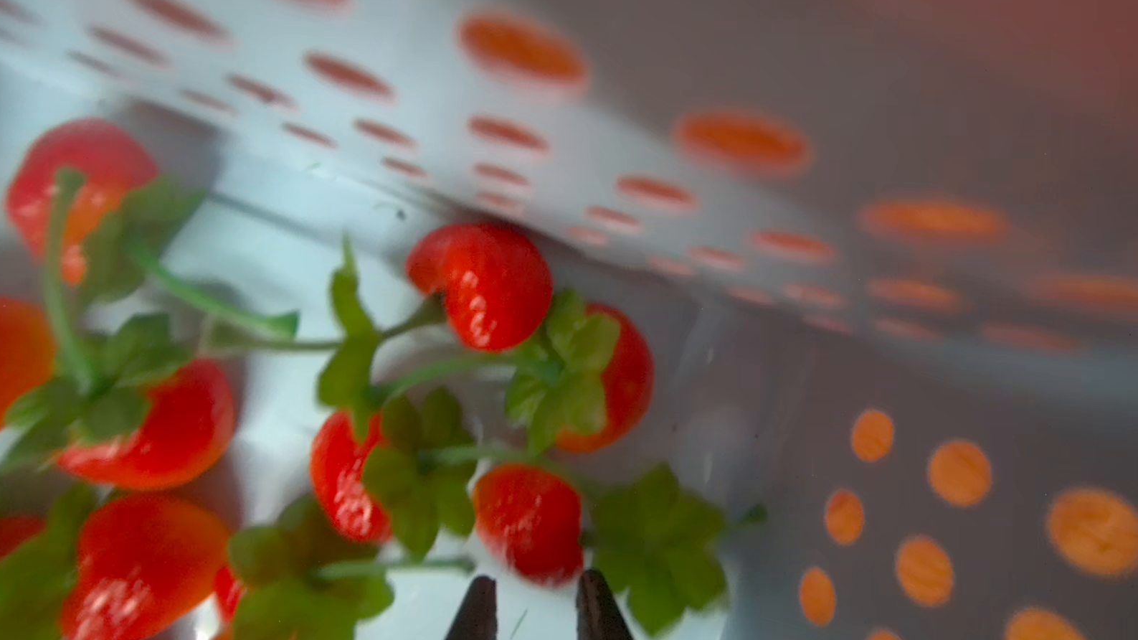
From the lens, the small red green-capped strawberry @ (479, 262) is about 91 mm away.
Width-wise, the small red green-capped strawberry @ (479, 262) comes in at 26 mm.
